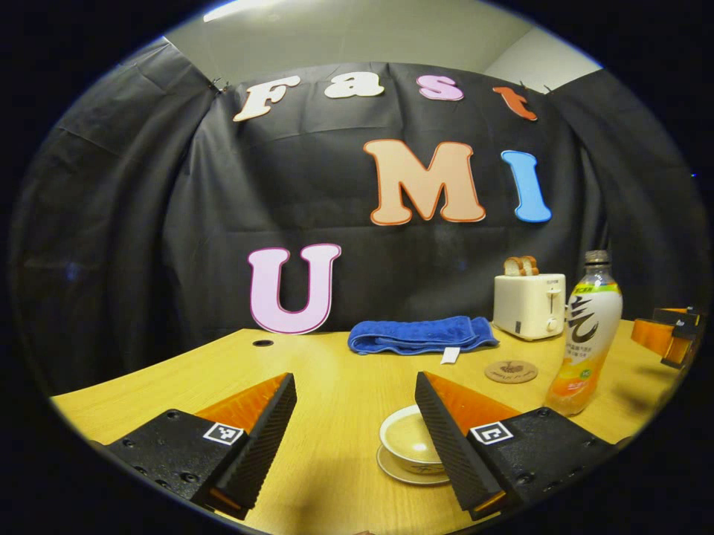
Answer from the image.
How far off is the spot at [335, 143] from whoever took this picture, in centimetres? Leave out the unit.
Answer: 66.0
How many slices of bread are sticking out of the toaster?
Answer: Two slices.
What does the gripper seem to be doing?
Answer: It seems to be reaching, with its fingers open, towards the cup and saucer on the table.
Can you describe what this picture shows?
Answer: A fisheye view of a wooden table with a cup on a saucer, a blue towel, a toaster, a bottle and a round coaster, in front of a black curtain with colourful letters on it, with two gripper fingers in the foreground.
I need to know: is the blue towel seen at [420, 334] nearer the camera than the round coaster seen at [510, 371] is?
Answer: no
